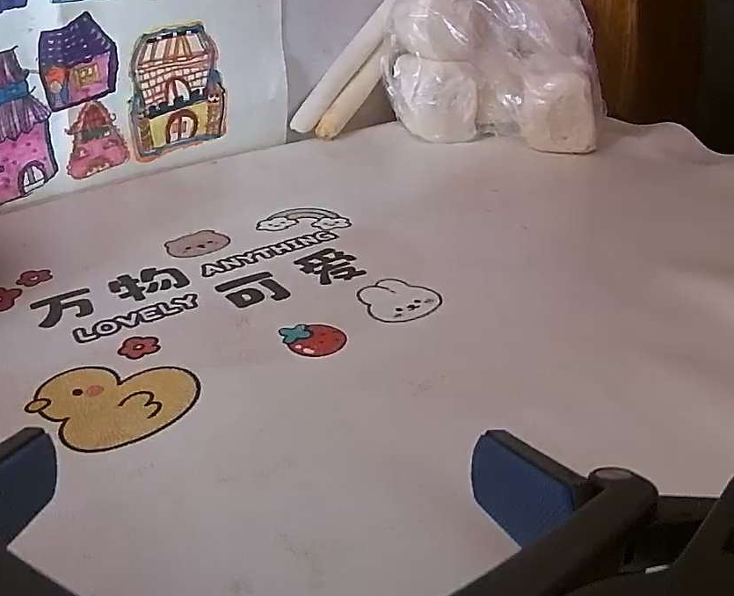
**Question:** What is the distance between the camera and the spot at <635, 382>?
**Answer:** About 269 millimetres

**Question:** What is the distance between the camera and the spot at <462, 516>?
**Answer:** About 207 millimetres

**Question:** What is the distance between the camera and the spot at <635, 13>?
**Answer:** About 609 millimetres

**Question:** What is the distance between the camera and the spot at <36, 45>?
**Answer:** About 397 millimetres

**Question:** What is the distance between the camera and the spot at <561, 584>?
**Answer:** About 65 millimetres

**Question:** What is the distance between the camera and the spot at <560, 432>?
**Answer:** About 242 millimetres

